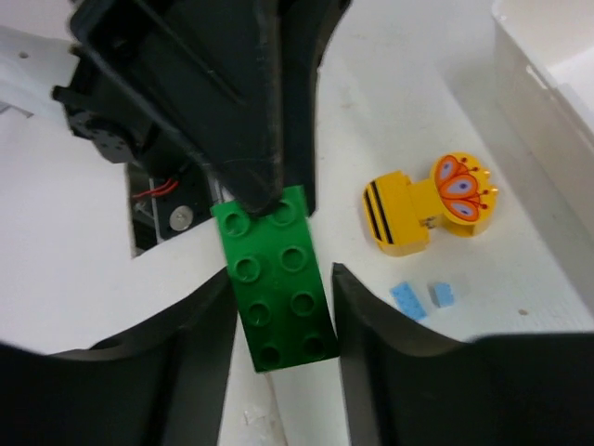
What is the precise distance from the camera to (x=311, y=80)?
164mm

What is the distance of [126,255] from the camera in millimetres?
426

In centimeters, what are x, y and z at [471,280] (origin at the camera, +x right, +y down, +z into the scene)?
(13.4, 4.2, 28.3)

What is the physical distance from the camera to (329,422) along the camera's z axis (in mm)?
286

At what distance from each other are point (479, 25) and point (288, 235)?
35.7 cm

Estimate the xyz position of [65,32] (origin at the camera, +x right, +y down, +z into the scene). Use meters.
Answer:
(-0.367, -0.305, 0.571)

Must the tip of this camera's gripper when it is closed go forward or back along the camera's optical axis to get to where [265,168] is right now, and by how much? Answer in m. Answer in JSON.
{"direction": "back", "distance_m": 0.033}

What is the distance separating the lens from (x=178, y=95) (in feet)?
0.400

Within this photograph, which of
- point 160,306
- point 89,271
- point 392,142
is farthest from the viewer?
point 89,271

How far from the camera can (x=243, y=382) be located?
32.1 cm

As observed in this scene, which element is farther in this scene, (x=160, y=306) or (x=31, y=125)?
(x=31, y=125)

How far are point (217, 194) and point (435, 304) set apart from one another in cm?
24.5

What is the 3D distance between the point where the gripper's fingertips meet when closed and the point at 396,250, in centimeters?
16.6

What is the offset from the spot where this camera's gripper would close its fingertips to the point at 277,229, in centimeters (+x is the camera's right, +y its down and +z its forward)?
(-0.2, -1.8, -2.3)

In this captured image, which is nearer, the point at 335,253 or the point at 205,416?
the point at 205,416

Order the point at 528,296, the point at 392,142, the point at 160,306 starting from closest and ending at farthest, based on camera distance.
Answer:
the point at 528,296 < the point at 392,142 < the point at 160,306

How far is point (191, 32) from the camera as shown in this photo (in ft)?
0.390

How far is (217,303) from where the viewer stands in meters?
0.110

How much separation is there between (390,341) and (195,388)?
4.9cm

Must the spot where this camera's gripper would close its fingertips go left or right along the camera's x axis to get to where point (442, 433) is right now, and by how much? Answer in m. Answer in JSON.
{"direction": "right", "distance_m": 0.024}

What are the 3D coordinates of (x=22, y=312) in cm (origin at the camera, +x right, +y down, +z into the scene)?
(-35.0, 11.0, 45.9)

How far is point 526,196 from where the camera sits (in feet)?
0.946

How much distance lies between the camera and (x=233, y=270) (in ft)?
0.413

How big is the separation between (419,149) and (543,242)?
12.8 centimetres

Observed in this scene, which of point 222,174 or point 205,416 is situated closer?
point 205,416

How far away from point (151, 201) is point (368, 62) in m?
0.295

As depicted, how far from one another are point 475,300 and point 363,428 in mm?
226
